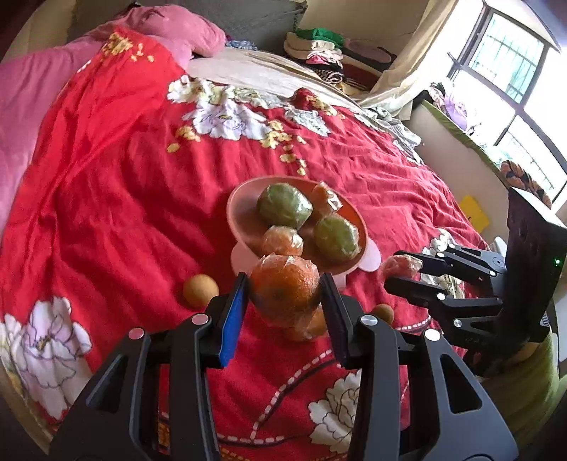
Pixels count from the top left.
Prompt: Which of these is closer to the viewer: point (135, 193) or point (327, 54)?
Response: point (135, 193)

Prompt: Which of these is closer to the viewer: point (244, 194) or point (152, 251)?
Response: point (152, 251)

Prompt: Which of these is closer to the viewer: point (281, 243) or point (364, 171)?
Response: point (281, 243)

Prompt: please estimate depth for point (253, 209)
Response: 22.2cm

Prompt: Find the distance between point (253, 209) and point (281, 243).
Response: 6.0cm

